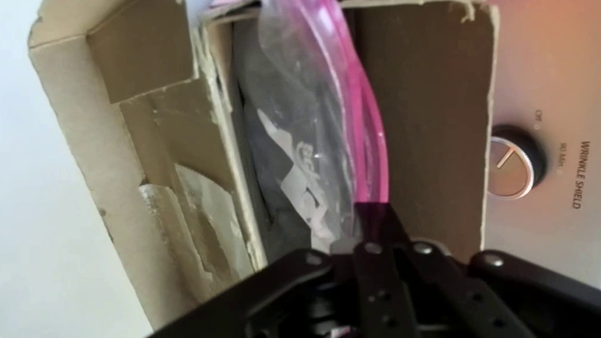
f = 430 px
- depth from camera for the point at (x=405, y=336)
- 3.2 inches
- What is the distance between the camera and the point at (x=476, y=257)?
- 4.8 inches
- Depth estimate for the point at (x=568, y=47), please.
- 9.7 inches
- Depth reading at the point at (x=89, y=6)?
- 6.7 inches
